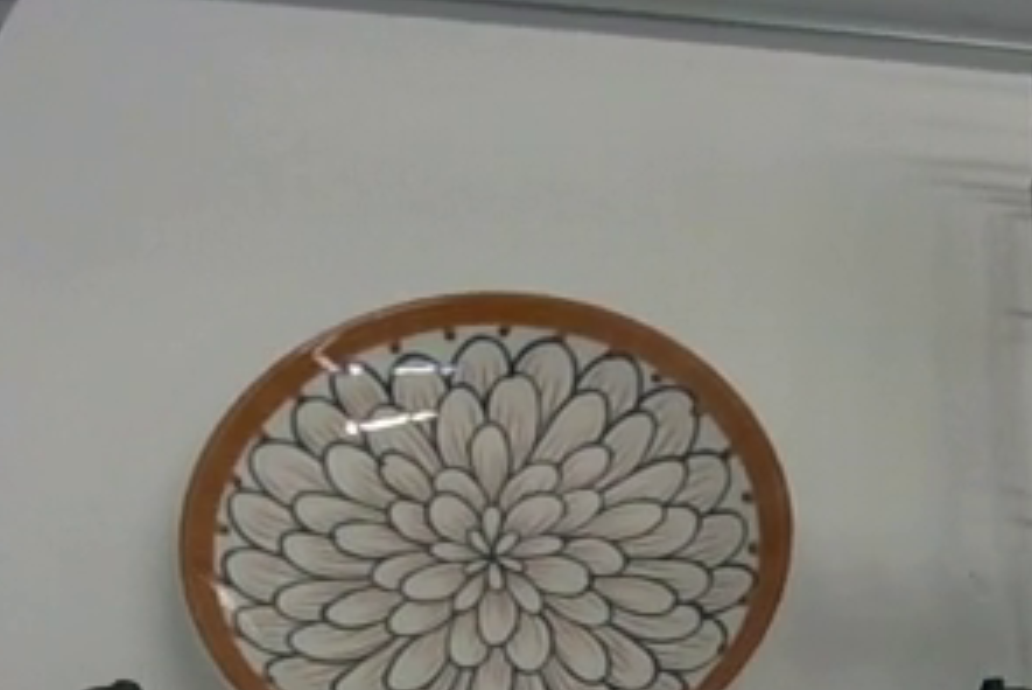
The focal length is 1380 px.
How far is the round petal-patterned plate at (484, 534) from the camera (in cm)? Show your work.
Real span ≈ 20.2 cm
Edge pixels: (180, 539), (788, 539)
Apparent span = 788 - 180 = 608 px
Distance from the camera = focal length × real span / apparent span = 1380 × 20.2 / 608 = 45.8 cm
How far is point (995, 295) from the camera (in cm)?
58.0
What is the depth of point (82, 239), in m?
0.58
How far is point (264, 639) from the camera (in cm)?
44.9
